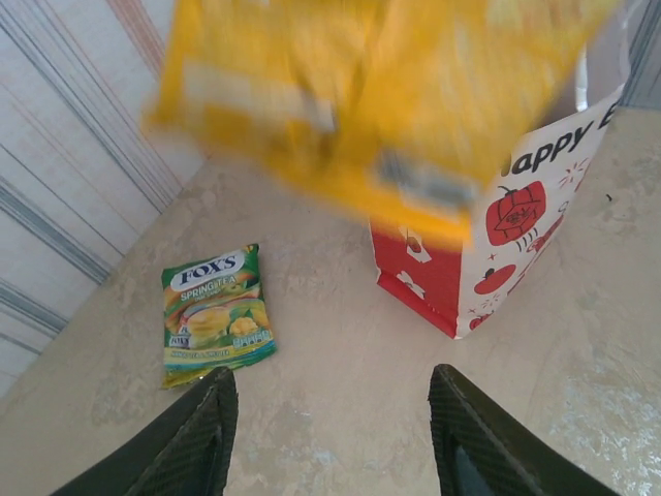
Is point (325, 372) farther from the camera than point (517, 185)? Answer yes or no.

yes

Is point (608, 337) farther from the camera than point (472, 26)? Answer yes or no.

yes

Is point (521, 63) farther from the camera than point (58, 28)? Answer yes or no.

no

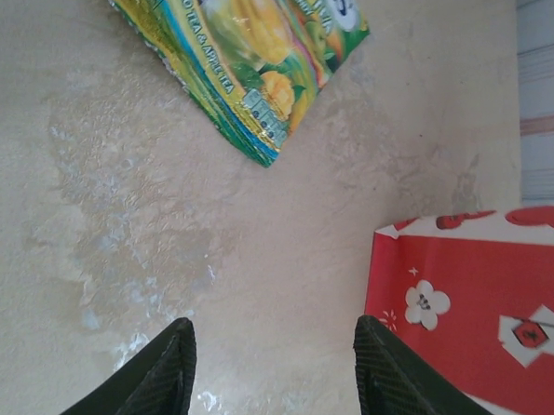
Is point (528, 203) farther from the camera than point (134, 125)? Answer yes or no.

yes

